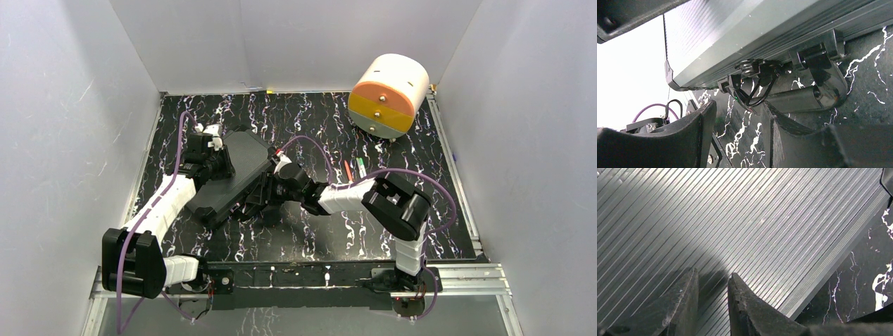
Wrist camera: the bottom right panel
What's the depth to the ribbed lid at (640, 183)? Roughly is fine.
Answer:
Roughly 5 in from the viewpoint.
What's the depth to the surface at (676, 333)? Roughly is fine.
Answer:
Roughly 3 in from the viewpoint.
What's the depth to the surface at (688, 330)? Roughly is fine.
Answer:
Roughly 5 in from the viewpoint.
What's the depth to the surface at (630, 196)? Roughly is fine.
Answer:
Roughly 5 in from the viewpoint.
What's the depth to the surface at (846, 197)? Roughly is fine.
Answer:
Roughly 7 in from the viewpoint.
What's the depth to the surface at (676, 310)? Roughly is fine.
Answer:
Roughly 4 in from the viewpoint.
